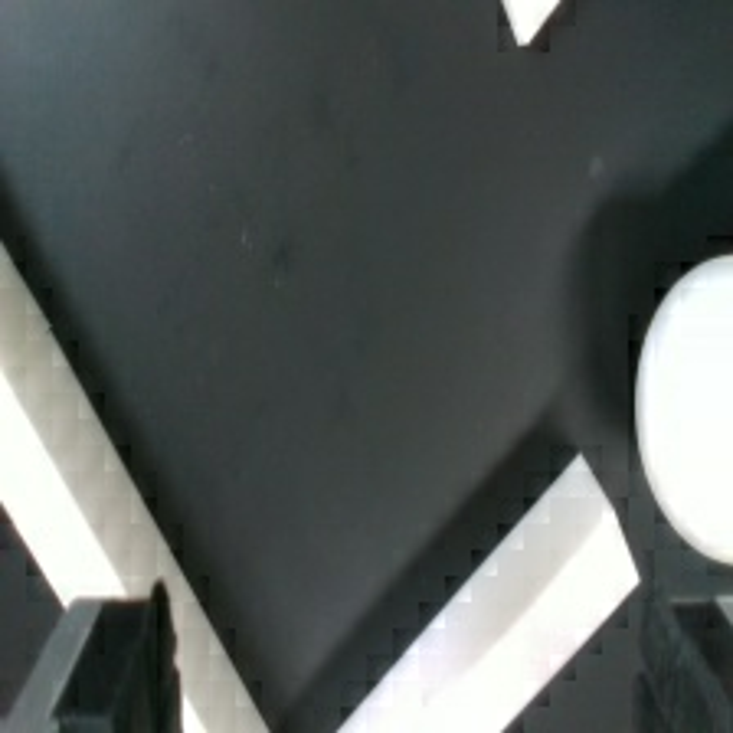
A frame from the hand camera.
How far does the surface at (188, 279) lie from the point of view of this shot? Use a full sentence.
Looking through the camera, the surface at (188, 279) is about 198 mm away.
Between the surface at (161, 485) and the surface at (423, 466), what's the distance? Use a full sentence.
The Euclidean distance from the surface at (161, 485) to the surface at (423, 466) measures 107 mm.
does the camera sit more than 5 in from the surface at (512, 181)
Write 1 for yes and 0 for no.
1
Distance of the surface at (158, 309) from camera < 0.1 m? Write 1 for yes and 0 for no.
0
